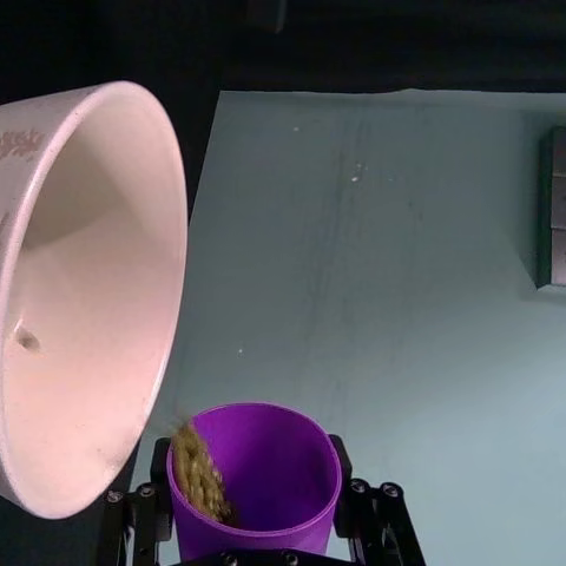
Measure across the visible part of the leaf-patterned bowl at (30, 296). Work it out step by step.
Physical size ≈ 10.0 cm
Edge pixels: (13, 104), (13, 502)
Size in pixels = 502 − 104 = 398 px
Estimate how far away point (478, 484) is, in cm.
65.4
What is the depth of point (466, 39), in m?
0.739
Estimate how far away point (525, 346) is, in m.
0.692
